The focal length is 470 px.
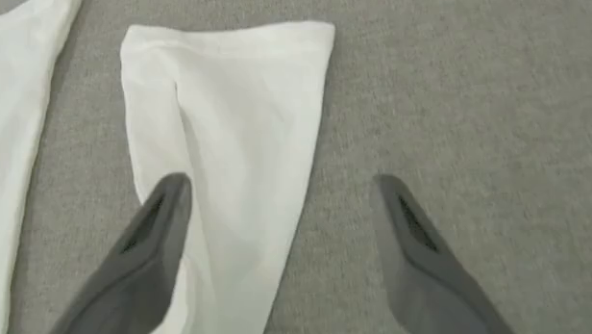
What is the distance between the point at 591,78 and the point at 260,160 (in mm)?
129

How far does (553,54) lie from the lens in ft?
0.61

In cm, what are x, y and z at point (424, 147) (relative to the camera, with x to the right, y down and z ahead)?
(4.8, -0.7, 18.1)

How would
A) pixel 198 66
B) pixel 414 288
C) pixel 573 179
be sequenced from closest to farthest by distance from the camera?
pixel 414 288 < pixel 573 179 < pixel 198 66

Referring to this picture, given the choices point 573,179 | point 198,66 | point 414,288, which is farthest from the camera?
point 198,66

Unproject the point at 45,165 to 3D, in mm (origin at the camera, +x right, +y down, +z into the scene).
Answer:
(-117, -1, 218)

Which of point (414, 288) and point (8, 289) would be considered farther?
point (8, 289)

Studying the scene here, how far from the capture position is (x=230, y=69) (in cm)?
20.7

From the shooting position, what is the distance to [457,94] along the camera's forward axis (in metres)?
0.19

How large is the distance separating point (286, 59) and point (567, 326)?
0.461 feet

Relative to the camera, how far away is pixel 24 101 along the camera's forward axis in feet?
0.77

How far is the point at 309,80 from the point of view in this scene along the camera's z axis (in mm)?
198

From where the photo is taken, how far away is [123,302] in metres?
0.08

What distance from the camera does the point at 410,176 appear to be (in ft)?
0.58

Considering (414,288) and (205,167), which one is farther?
(205,167)

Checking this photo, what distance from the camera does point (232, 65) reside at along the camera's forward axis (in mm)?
208

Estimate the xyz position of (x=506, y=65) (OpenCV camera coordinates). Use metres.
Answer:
(0.084, -0.040, 0.187)

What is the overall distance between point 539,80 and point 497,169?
4.2 cm

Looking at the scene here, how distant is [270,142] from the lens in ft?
0.62

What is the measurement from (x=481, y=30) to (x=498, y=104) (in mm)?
36

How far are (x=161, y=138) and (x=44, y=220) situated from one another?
6.5 cm

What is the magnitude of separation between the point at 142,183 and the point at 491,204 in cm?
13.4

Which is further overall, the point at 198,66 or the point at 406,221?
the point at 198,66
